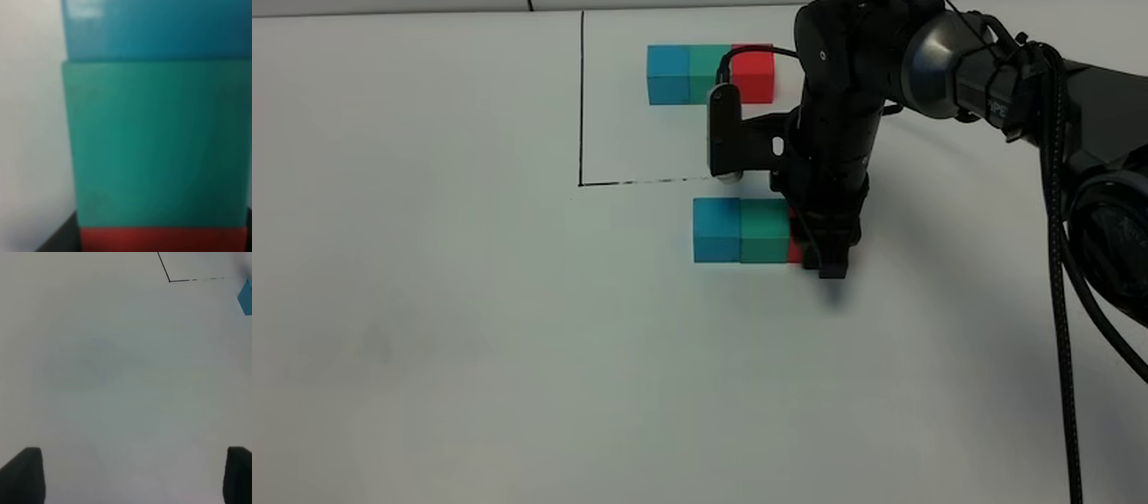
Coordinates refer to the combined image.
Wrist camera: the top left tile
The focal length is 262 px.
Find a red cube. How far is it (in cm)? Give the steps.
Pixel: (163, 239)
Endpoints: (81, 239), (246, 239)
Size in the image = 246 - 81 = 165 px
Physical size: about 5.1 cm
Depth = focal length * physical size / size in the image = 262 * 5.1 / 165 = 8.1 cm
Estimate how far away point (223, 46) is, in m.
0.069
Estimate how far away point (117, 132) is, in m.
0.074
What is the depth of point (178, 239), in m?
0.082
